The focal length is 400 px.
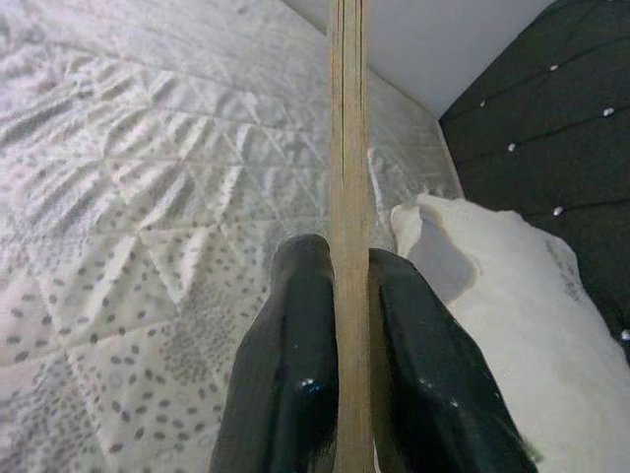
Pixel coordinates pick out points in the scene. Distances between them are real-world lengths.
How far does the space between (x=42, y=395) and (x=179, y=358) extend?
0.326 ft

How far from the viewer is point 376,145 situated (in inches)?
36.63

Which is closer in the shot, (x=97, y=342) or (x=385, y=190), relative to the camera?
(x=97, y=342)

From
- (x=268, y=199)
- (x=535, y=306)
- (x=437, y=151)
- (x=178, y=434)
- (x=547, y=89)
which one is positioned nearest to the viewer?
(x=178, y=434)

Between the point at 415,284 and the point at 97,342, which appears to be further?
the point at 97,342

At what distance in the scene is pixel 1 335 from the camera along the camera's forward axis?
28.1 centimetres

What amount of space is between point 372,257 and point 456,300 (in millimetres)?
451

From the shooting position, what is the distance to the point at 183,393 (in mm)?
329

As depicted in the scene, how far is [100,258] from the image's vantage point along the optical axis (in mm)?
358

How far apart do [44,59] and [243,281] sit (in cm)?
35.2

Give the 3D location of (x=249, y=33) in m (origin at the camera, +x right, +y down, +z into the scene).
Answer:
(-0.155, -0.445, 0.886)

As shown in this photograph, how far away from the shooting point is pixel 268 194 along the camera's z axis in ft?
1.853

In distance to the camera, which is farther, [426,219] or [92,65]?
[426,219]

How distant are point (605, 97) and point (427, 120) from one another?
0.532m

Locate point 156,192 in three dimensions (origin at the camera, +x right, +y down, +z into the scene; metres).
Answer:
(-0.181, -0.046, 0.444)

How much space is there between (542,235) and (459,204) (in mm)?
147

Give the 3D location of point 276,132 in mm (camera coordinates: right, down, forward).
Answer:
(-75, -174, 686)

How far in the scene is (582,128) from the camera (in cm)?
83.6

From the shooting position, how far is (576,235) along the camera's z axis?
0.736 metres

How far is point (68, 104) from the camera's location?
0.447 m

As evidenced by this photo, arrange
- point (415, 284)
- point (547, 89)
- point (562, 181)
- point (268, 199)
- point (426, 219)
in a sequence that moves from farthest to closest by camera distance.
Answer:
point (547, 89), point (562, 181), point (426, 219), point (268, 199), point (415, 284)

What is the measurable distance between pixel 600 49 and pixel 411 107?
0.504 metres

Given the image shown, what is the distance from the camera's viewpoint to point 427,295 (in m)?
0.070
